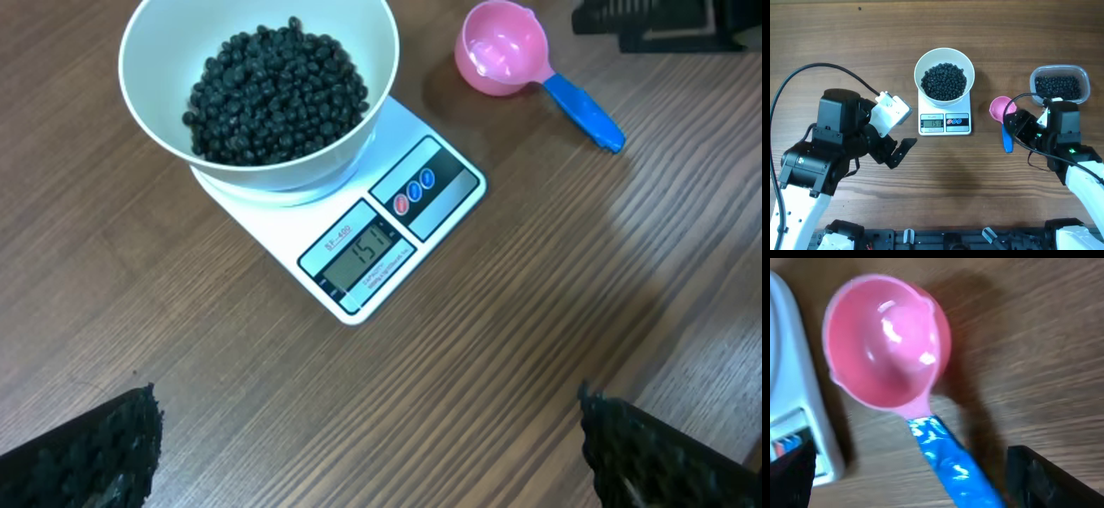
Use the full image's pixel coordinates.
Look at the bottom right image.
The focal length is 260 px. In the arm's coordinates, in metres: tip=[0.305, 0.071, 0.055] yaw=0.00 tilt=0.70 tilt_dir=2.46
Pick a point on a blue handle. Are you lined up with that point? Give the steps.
Blue handle: pixel (950, 466)
Spot straight below the gripper: (978, 422)
Gap right in the image ~ -0.007 m
Gap up in the image ~ -0.019 m
Image right, in the arm's axes = (cos(yaw), sin(yaw)) = (cos(0.00), sin(0.00)) = (1.000, 0.000)
Image up, in the arm's axes = (-sin(yaw), cos(yaw)) = (0.000, 1.000)
Move = gap right * image right + gap up * image up = -0.007 * (1.000, 0.000) + (-0.019) * (0.000, 1.000) = (-0.007, -0.019) m
Target = tip + move = (0.305, 0.071) + (-0.007, -0.019) = (0.298, 0.052) m
Length of the move = sqrt((-0.007)**2 + (-0.019)**2) = 0.02025 m
Lined up (within 0.02 m)? 0.02025 >= 0.02, so no
